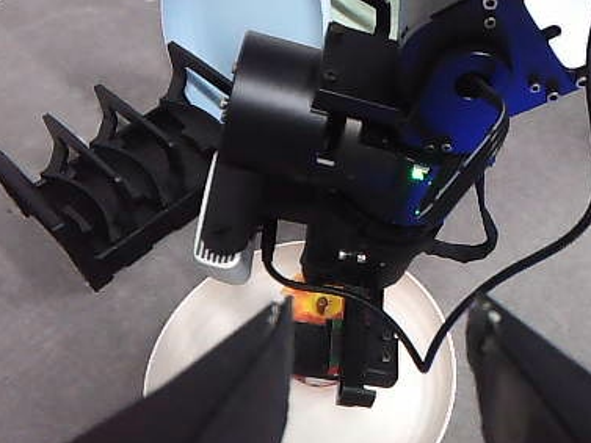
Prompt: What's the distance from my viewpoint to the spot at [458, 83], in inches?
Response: 10.9 in

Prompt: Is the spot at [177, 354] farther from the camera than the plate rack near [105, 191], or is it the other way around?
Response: the plate rack near [105, 191]

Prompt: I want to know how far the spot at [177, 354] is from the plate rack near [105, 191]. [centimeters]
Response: 15.6 cm

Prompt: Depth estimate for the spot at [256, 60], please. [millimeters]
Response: 298 mm

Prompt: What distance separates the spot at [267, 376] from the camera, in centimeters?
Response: 11.1 cm

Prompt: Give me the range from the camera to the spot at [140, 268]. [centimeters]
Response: 57.3 cm

